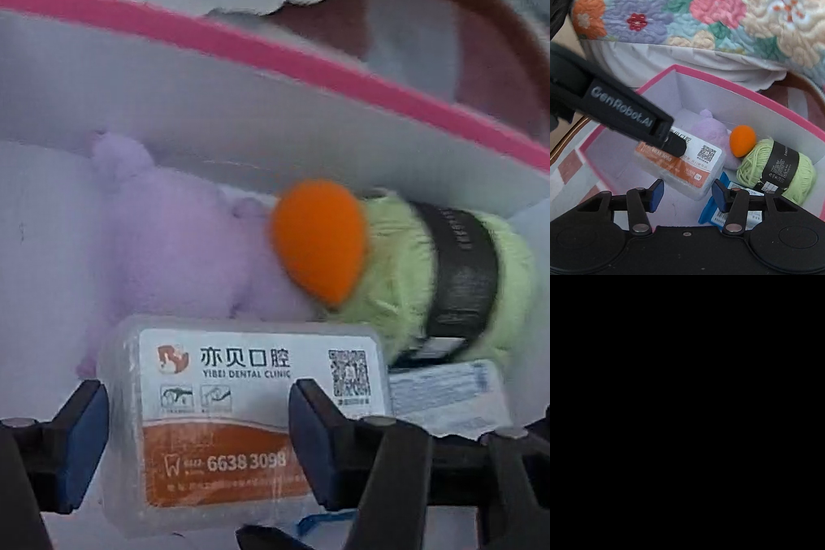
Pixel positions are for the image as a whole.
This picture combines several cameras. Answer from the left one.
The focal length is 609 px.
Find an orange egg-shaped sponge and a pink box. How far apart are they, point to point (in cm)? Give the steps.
Orange egg-shaped sponge: pixel (319, 233), depth ≈ 23.9 cm
Pink box: pixel (270, 56), depth ≈ 20.5 cm
Gap in the image plane ≈ 6.6 cm
Depth gap = 23.9 - 20.5 = 3.4 cm
Total distance = √(gap in the image plane² + depth gap²) = √(6.6² + 3.4²) = 7.4 cm
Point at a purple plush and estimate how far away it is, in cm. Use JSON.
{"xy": [173, 250], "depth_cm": 24.1}
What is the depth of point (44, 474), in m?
0.095
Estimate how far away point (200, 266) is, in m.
0.242
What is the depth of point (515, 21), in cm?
23.8
